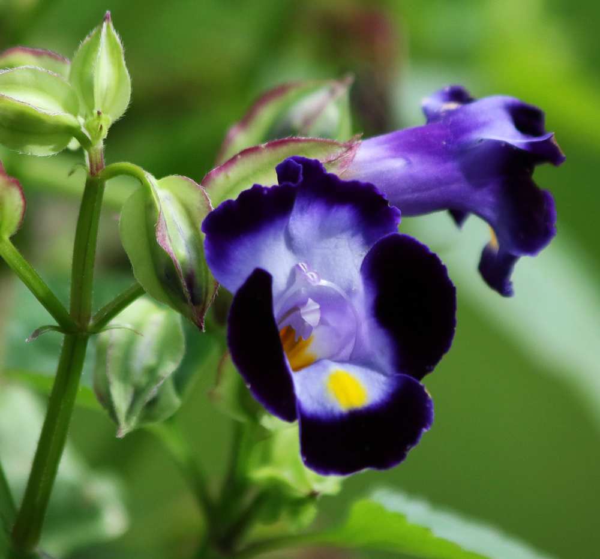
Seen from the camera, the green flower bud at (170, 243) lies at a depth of 11 cm.
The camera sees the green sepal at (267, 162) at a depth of 12 cm.
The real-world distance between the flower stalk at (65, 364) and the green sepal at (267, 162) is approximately 3 cm.
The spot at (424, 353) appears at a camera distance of 12 cm.
